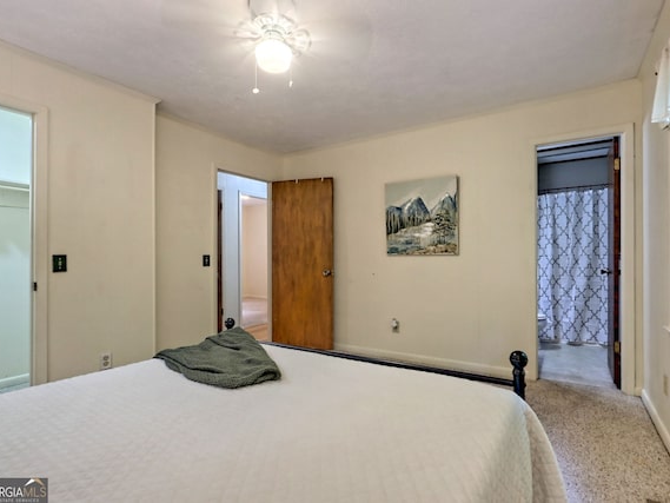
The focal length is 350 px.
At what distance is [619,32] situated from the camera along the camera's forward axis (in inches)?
77.4

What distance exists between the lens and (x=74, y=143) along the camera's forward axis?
248 cm

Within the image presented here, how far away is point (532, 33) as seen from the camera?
1.97 metres

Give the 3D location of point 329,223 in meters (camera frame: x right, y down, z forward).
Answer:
(-0.06, -0.32, 3.97)

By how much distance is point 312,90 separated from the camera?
2.70 m

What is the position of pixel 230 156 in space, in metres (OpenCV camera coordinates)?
(-1.12, -1.03, 3.81)

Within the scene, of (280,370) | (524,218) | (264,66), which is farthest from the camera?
(524,218)

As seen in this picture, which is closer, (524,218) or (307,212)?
(524,218)

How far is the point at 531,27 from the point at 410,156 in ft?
5.55

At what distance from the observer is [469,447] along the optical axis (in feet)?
2.98

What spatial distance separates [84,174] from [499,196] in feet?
10.8

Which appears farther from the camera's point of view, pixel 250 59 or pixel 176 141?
pixel 176 141

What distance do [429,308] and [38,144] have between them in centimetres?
330

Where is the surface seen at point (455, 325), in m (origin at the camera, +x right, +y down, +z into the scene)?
(1.16, 0.71, 3.28)

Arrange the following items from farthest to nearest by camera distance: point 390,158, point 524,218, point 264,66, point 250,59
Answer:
point 390,158
point 524,218
point 250,59
point 264,66

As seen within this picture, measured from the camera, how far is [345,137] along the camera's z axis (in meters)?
3.80

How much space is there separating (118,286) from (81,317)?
0.99 feet

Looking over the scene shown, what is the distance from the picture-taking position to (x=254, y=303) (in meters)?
8.14

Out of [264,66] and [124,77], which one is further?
[124,77]

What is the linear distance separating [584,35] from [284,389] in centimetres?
254

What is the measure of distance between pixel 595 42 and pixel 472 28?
0.81m

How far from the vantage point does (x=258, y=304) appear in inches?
312

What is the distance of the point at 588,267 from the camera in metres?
4.34
